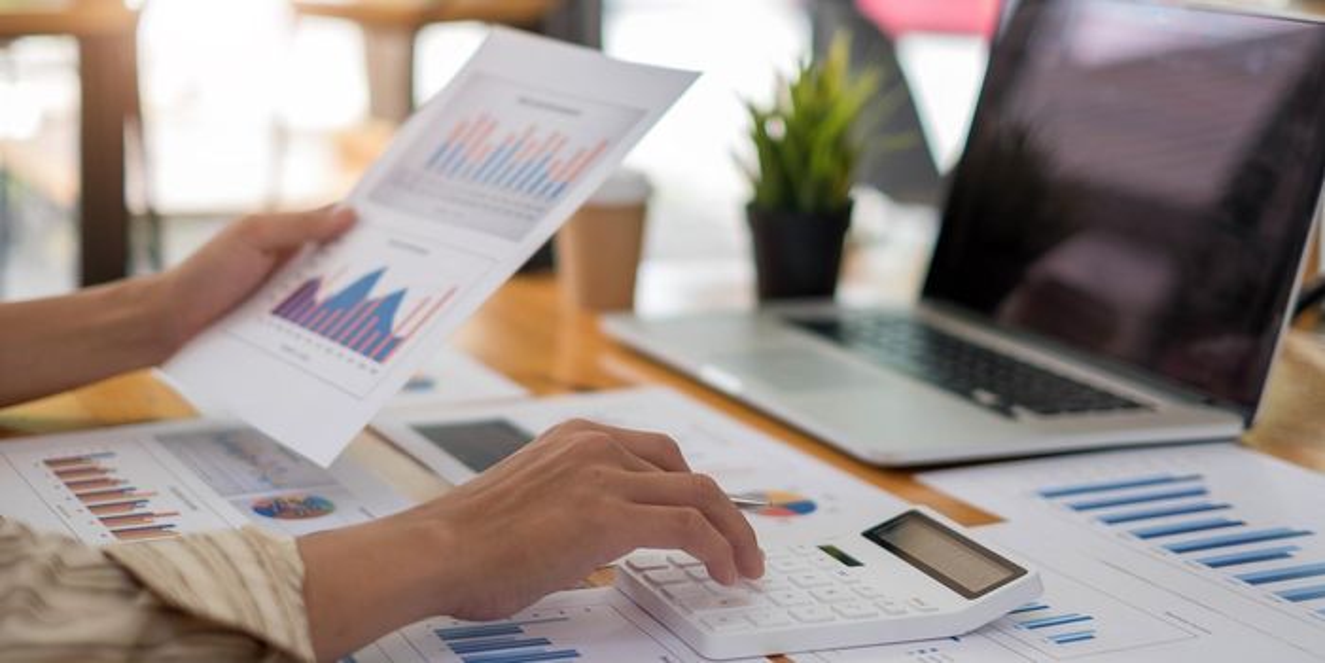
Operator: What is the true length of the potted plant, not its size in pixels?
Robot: Around 0.20 metres
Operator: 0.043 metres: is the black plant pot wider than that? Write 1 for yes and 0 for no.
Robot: 1
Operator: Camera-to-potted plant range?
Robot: Around 1.95 metres
